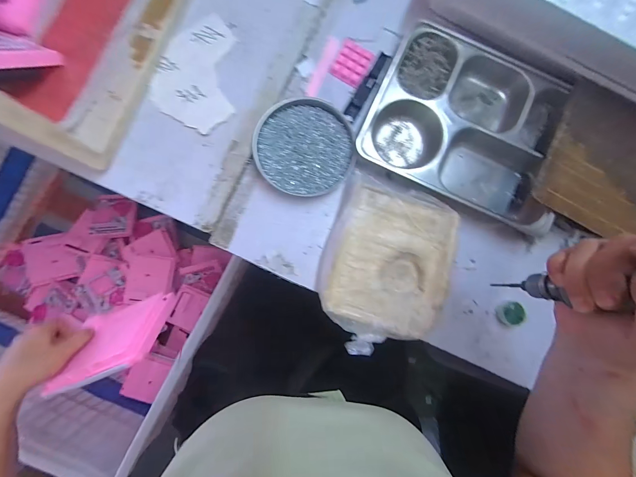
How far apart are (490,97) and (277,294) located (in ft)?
1.475

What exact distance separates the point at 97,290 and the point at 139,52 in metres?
0.808

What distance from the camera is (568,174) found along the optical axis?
1.277ft

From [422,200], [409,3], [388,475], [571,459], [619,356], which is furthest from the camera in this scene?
[409,3]

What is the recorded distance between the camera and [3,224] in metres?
0.963

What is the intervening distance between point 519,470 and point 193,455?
14.11 inches

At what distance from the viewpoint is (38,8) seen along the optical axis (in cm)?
39.6

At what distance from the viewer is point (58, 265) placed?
962 millimetres

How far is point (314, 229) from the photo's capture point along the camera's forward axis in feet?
1.361

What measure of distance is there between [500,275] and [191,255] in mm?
929

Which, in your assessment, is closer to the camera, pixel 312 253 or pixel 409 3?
pixel 312 253

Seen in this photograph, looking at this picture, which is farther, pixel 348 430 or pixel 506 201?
pixel 506 201

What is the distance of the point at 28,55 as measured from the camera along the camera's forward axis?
34.8 cm

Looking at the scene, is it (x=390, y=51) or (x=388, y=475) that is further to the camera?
(x=390, y=51)

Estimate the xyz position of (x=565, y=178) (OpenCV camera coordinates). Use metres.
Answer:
(0.328, -0.080, 0.390)

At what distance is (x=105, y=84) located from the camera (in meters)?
0.392

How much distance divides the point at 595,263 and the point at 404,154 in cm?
27.9

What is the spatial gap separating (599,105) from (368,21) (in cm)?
33.8

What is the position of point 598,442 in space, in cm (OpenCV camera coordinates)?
(24.9, 18.1, 26.1)

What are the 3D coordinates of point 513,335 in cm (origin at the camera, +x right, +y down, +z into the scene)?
(27.6, 13.7, 41.5)

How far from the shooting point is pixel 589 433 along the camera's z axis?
26.0 centimetres

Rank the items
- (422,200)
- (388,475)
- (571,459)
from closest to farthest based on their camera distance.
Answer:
1. (388,475)
2. (571,459)
3. (422,200)

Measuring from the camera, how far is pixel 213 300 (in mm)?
646
